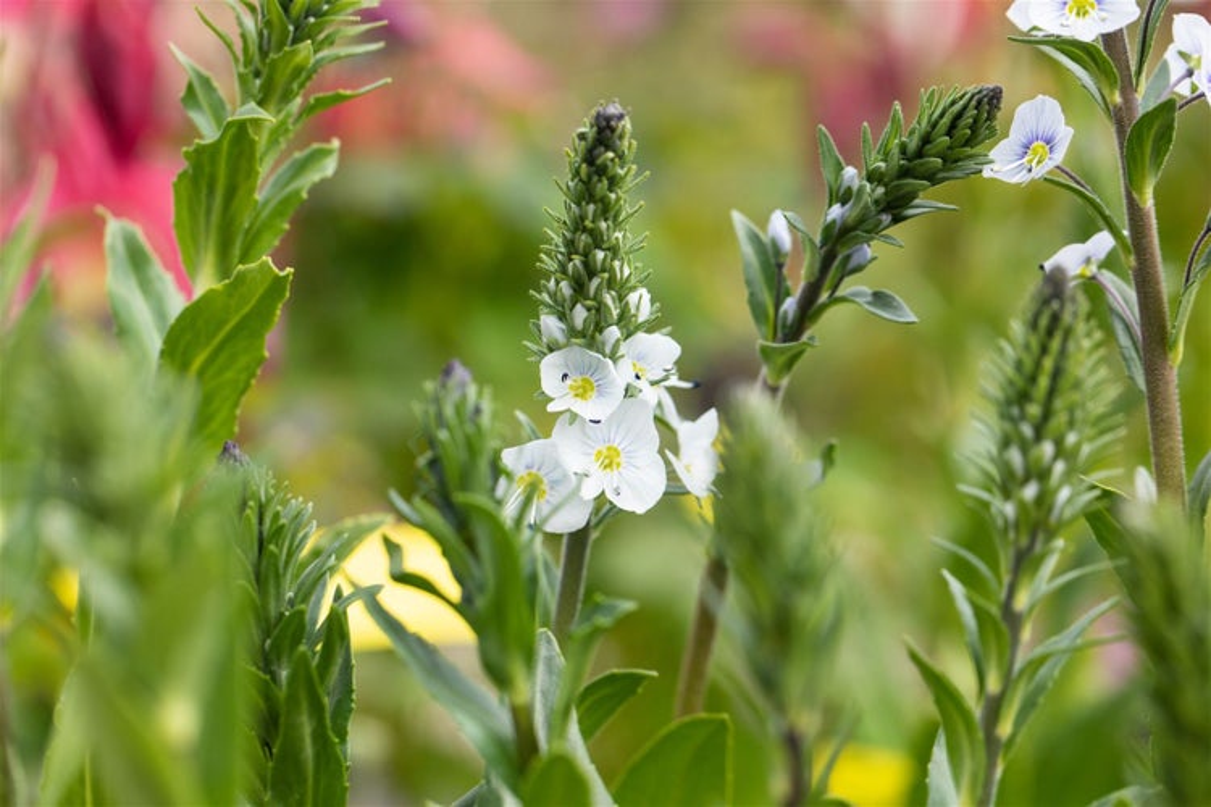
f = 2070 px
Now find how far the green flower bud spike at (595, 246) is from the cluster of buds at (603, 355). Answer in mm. approximately 11 millimeters
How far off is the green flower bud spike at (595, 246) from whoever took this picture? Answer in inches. approximately 7.9 inches
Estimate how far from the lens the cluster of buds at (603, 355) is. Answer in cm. approximately 20.2 centimeters
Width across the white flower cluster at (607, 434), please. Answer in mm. approximately 23 millimeters
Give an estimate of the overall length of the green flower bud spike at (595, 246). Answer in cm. approximately 2.4 centimeters
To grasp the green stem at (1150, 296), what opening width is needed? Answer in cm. approximately 0.3 centimeters
